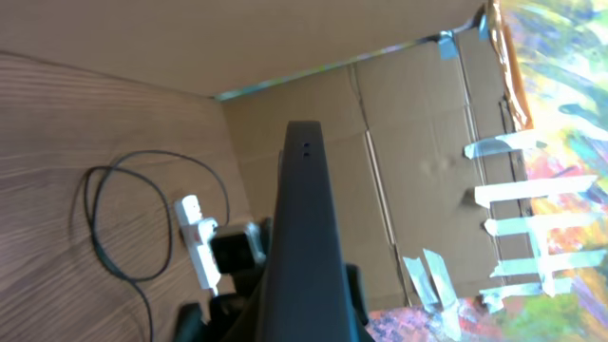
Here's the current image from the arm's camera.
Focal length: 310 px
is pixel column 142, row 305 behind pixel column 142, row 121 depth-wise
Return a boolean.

False

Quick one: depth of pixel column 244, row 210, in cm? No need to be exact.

Roughly 101 centimetres.

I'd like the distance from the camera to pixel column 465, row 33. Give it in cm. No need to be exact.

Close to 89 centimetres.

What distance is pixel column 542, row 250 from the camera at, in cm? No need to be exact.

I'd say 93 centimetres.

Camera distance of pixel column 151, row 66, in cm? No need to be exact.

Close to 57 centimetres.

